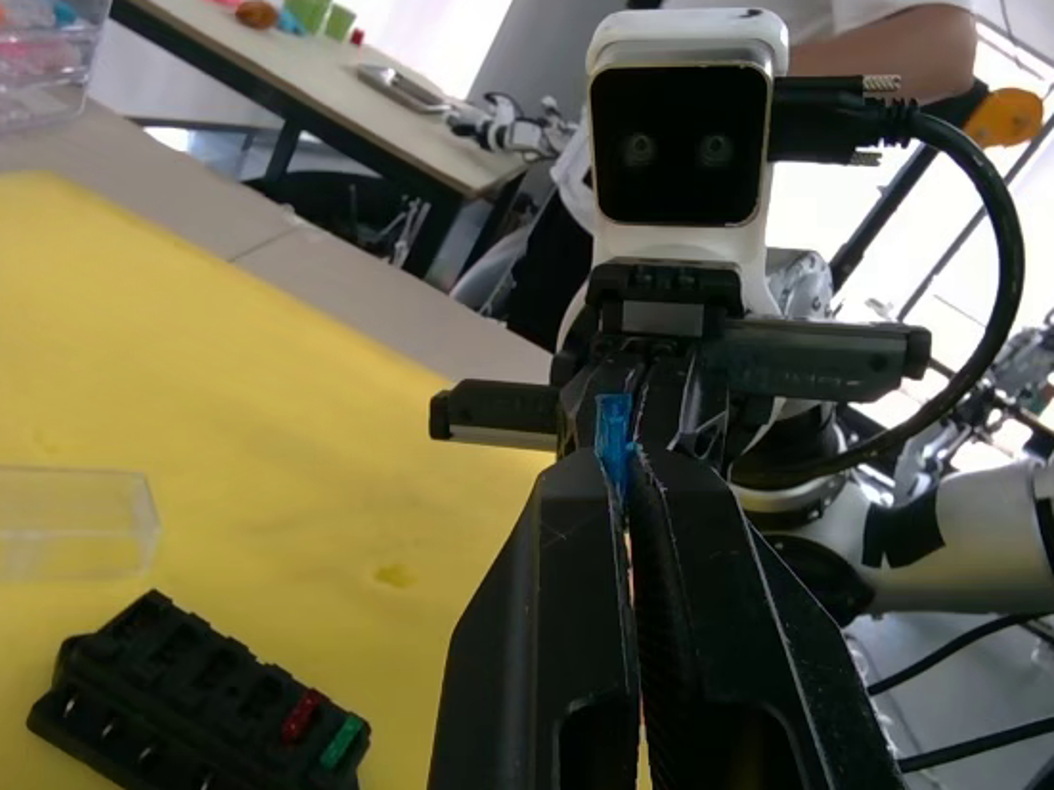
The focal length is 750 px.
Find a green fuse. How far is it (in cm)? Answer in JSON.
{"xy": [343, 737], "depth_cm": 22.6}
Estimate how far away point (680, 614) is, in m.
0.064
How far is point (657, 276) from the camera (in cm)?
19.0
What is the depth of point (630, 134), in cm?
18.8
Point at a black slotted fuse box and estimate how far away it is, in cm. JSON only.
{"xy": [161, 702], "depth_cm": 21.3}
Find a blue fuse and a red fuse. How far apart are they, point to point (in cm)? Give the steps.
Blue fuse: pixel (611, 406), depth ~ 10.1 cm
Red fuse: pixel (297, 722), depth ~ 22.2 cm
Gap across the image ~ 12.7 cm
Depth gap = 22.2 - 10.1 = 12.1 cm
Total distance = sqrt(gap across the image**2 + depth gap**2) = sqrt(12.7**2 + 12.1**2) = 17.5 cm
